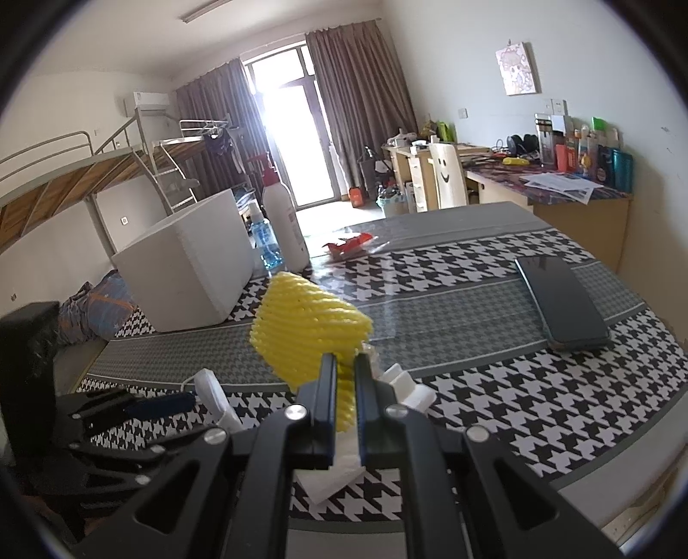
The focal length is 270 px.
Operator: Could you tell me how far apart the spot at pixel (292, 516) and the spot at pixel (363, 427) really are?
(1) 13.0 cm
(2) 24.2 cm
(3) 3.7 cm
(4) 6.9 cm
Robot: (1)
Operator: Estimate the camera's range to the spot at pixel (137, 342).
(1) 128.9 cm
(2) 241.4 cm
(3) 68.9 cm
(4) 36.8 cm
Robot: (4)
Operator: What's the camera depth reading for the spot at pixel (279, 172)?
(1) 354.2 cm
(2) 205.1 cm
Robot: (1)
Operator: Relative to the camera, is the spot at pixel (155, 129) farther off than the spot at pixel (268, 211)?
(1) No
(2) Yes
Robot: (2)
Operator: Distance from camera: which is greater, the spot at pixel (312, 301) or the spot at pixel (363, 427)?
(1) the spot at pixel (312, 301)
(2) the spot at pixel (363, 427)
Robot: (1)
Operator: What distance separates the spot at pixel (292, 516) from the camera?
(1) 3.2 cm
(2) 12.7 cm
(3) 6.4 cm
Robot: (2)
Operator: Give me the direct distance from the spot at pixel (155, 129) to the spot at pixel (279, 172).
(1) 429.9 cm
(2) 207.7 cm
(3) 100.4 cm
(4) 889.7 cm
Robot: (2)
